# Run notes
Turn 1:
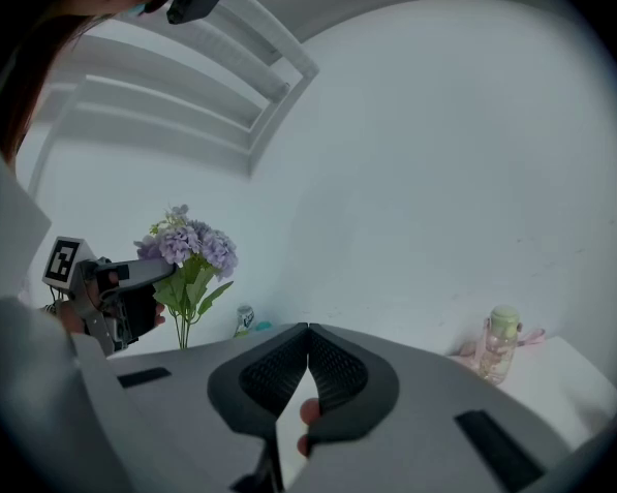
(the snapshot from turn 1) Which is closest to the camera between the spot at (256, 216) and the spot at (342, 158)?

the spot at (342, 158)

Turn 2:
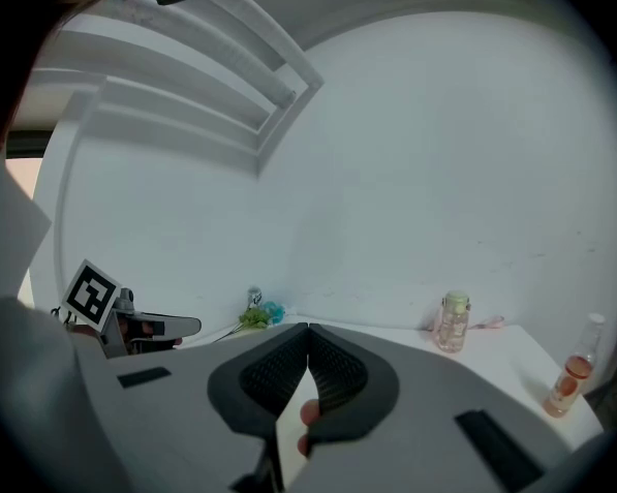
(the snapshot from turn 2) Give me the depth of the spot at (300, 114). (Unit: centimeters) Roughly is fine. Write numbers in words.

seventy-three centimetres

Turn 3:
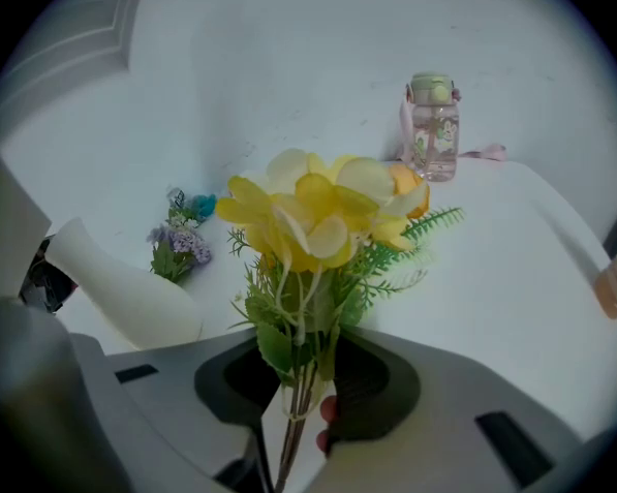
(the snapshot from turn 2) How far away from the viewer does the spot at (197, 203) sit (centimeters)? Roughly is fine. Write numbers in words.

sixty-two centimetres

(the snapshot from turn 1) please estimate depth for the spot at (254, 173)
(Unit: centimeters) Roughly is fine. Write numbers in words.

seventy-eight centimetres

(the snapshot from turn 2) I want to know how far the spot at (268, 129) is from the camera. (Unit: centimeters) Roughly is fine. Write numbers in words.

eighty-six centimetres

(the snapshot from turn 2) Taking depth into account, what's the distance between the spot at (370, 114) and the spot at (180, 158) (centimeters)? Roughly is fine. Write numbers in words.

eighty-seven centimetres

